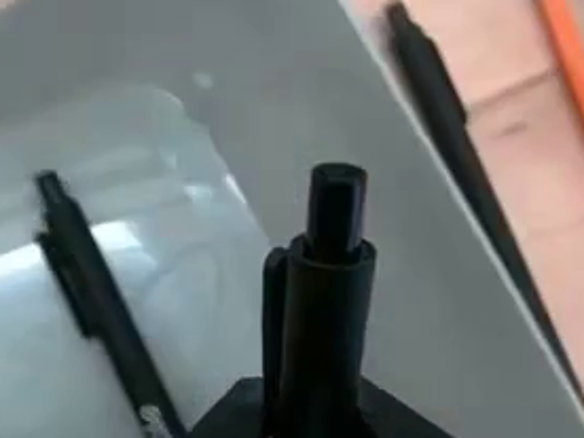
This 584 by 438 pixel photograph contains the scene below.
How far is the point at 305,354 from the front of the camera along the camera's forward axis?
0.080 m

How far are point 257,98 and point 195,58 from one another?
0.025 metres

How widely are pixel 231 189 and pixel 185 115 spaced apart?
0.024 m

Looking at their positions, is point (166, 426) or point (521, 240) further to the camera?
point (521, 240)

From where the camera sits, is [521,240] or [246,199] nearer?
[246,199]

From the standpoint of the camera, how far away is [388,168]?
13.2 centimetres

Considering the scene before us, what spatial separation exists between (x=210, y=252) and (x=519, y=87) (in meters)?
0.115

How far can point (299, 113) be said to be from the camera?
0.493 ft

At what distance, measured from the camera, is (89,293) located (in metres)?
0.168

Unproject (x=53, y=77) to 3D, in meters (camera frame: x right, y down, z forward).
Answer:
(-0.058, -0.034, 0.165)

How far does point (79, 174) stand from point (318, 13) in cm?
8.4

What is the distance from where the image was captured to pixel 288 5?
0.442ft

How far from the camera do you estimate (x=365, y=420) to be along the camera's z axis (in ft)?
0.283

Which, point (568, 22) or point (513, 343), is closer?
point (513, 343)

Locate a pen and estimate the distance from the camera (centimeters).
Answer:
(316, 386), 8.2 centimeters

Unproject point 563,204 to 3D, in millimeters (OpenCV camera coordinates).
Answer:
(84, -4, 224)

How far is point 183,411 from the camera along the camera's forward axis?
173 mm

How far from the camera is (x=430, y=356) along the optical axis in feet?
0.481
